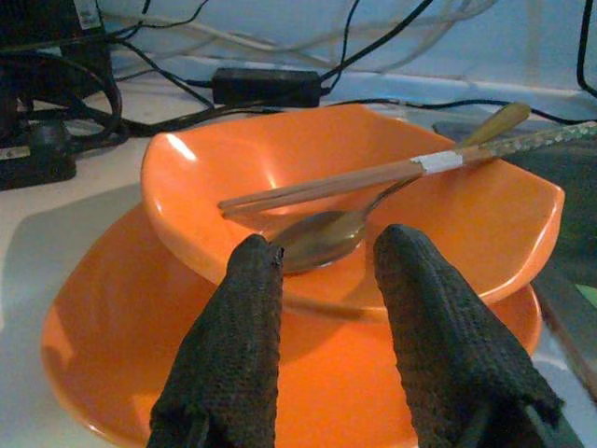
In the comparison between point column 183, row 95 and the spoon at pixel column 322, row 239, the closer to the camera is the spoon at pixel column 322, row 239.
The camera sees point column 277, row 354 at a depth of 74 mm.
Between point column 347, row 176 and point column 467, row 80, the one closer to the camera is point column 347, row 176.
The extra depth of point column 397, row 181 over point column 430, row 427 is 143 mm.
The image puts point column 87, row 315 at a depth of 167 mm.
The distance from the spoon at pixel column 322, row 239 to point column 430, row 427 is 142 mm.
